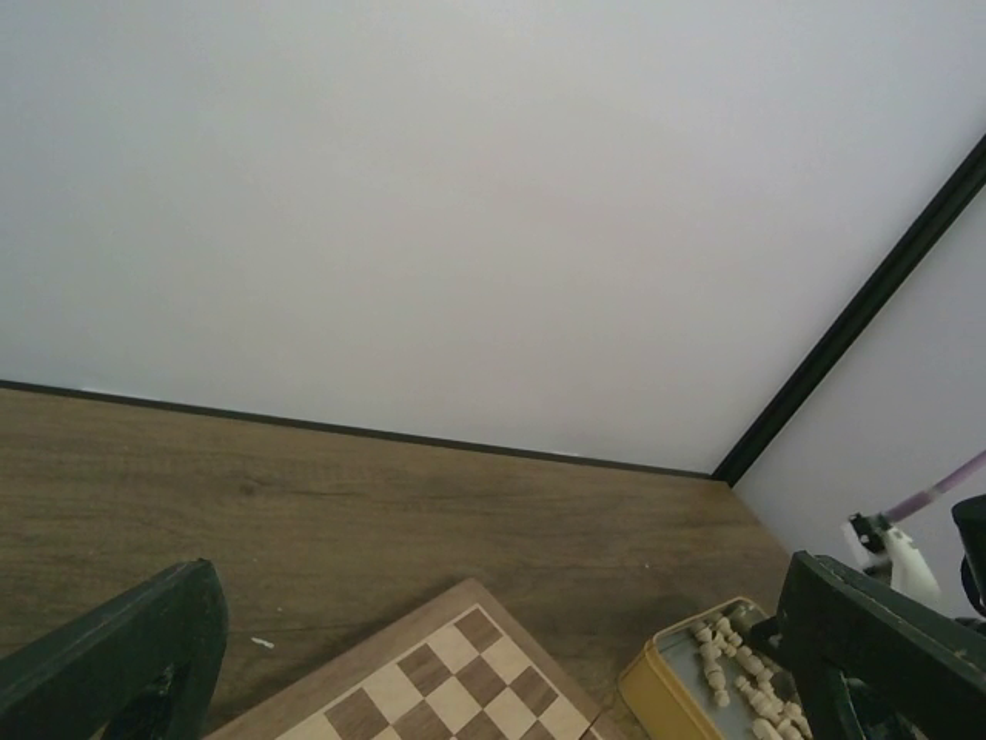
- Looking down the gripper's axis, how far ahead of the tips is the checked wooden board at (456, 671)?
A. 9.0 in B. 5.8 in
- A
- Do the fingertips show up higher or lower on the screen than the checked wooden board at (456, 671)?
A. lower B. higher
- B
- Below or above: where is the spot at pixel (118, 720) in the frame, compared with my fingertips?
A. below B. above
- A
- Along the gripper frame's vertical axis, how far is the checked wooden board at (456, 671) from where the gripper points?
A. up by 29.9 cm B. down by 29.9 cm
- B
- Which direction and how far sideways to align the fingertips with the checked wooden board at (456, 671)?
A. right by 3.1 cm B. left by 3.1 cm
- B
